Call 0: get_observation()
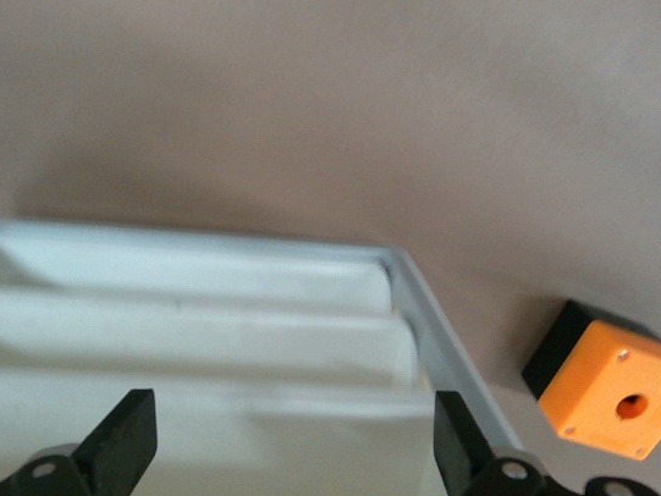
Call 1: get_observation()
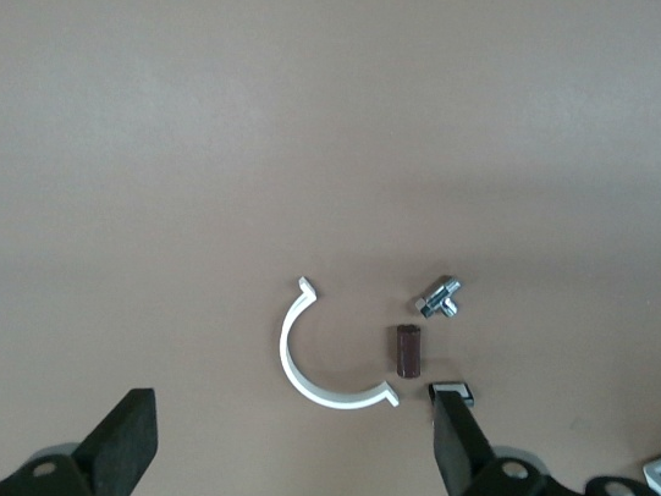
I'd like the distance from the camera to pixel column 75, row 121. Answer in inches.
Looks like 21.2 in.
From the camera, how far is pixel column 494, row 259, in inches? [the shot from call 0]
Approximately 13.4 in.
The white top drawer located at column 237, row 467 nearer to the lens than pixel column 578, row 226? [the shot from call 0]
Yes.
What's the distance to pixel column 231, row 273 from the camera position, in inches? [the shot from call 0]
12.0 in, roughly.
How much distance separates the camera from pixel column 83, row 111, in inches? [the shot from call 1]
About 21.1 in.
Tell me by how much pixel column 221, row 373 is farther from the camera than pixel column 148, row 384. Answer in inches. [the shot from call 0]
by 2.8 in
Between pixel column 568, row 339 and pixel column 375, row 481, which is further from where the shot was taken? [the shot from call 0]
It's pixel column 568, row 339.
